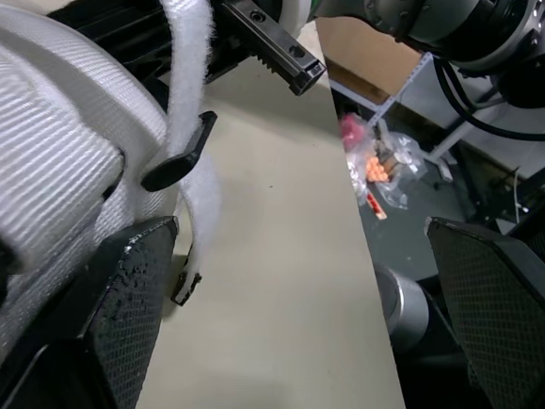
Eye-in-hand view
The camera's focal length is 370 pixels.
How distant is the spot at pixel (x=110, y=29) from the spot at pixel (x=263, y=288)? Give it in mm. About 100 millimetres, straight-line.
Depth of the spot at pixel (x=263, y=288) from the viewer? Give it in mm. It's roughly 141 millimetres from the lens.
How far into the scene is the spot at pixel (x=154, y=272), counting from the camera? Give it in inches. It's about 3.2 inches away.
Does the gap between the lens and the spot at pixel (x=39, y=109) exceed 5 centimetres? yes
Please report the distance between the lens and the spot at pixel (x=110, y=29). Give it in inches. Somewhere near 4.2 inches.
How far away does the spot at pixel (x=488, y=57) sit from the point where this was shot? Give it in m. I'd estimate 0.223 metres.
